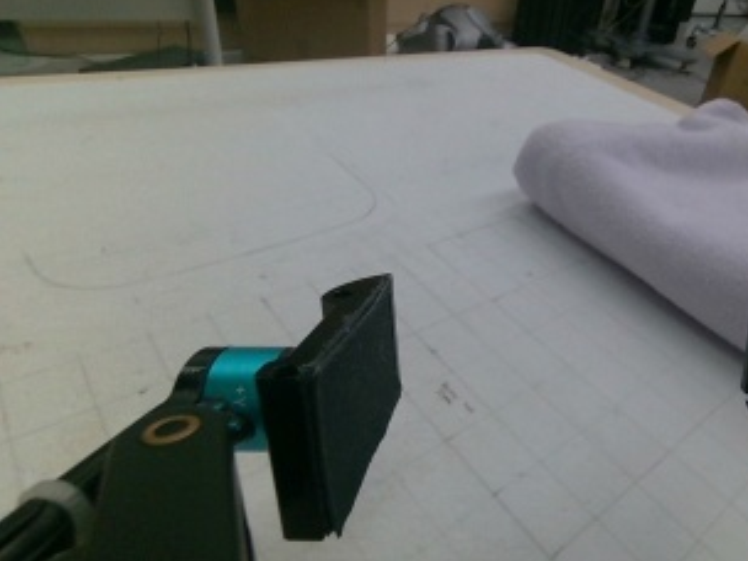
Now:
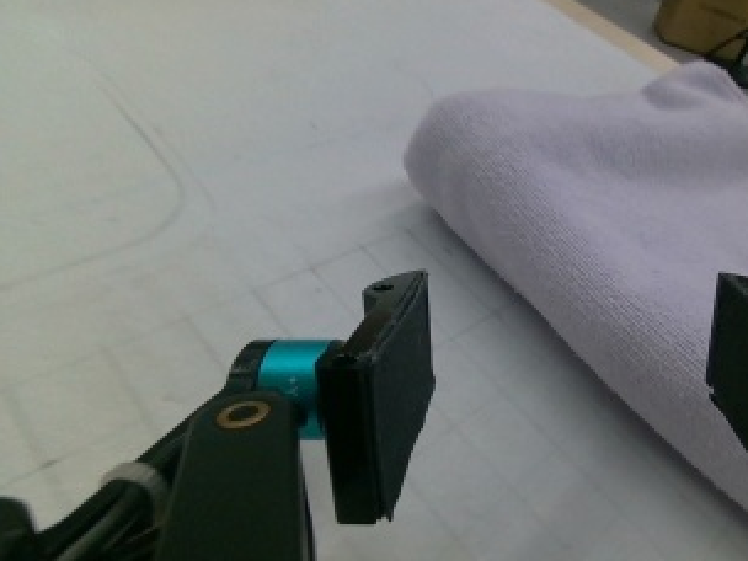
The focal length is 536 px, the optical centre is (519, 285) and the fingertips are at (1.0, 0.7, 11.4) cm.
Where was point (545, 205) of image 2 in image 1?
[609, 181]
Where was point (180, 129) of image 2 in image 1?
[367, 164]
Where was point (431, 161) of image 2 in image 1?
[533, 165]
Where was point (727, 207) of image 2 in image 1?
[745, 196]
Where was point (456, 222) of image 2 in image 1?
[551, 204]
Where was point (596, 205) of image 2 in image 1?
[645, 184]
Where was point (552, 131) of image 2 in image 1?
[611, 140]
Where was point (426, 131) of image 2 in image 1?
[529, 146]
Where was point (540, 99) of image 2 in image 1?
[601, 123]
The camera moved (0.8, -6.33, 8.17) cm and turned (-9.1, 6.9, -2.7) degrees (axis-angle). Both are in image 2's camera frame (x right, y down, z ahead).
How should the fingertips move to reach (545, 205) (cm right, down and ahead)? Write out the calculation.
In image 1: (609, 181)
Lens distortion: small
With the camera's turn undone = (609, 181) rotated by (9.1, -6.9, 2.7) degrees = (553, 94)
Disparity in y = 94 - 205 = -111 px
Pixels from centre = 94 - 285 = -191 px
Depth = (focal length * move down - pixels from centre * move ahead) / disparity = (536 * (-6.33) - (-191) * 8.17) / (-111) = (-3392.88 - (-1560.47)) / (-111) = -1832.41 / (-111) = 16.5 cm
Right of the camera = (x - centre x) * depth / focal length = (545 - 519) * 16.5 / 536 = 0.8 cm
Down from the camera = (y - centre y) * depth / focal length = (205 - 285) * 16.5 / 536 = -2.5 cm
From the fingertips = (right, down, depth) - fingertips = (0.8, -2.5, 16.5) - (1.0, 0.7, 11.4) = (-0.2, -3.2, 5.1) cm
Would the fingertips close on that exact spot? no
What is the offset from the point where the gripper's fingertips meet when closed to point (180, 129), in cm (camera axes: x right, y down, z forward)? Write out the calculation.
In image 1: (367, 164)
Lens distortion: small
With the camera's turn undone = (367, 164) rotated by (9.1, -6.9, 2.7) degrees = (293, 53)
Disparity in x = 293 - 180 = 113 px
Pixels from centre = 293 - 519 = -226 px
Depth = (focal length * move right - pixels from centre * move ahead) / disparity = (536 * 0.8 - (-226) * 8.17) / 113 = (428.8 - (-1846.42)) / 113 = 2275.22 / 113 = 20.1 cm
Right of the camera ≈ -12.8 cm
Down from the camera ≈ -6.0 cm
From the fingertips = (right, down, depth) - fingertips = (-12.8, -6.0, 20.1) - (1.0, 0.7, 11.4) = (-13.8, -6.7, 8.7) cm
Would the fingertips close on that exact spot? no
